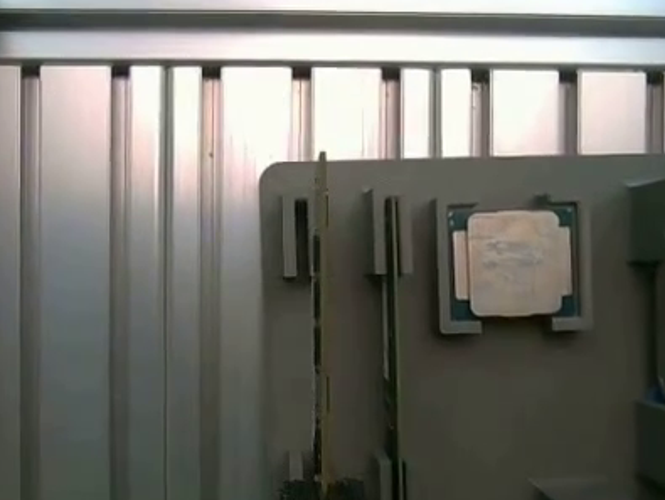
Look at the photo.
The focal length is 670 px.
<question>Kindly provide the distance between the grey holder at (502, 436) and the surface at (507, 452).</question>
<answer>Just about 0.7 centimeters.</answer>
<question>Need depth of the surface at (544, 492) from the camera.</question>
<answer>About 28.6 centimeters from the camera.</answer>
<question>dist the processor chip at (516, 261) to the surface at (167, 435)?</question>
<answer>16.6 centimeters</answer>
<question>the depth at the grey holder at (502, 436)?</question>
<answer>Around 29.0 centimeters.</answer>
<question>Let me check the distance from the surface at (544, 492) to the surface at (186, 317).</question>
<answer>approx 17.2 centimeters</answer>
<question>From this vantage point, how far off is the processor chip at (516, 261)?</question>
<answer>I'd estimate 28.0 centimeters.</answer>
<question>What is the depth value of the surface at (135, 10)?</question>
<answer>It's roughly 29.0 centimeters from the lens.</answer>
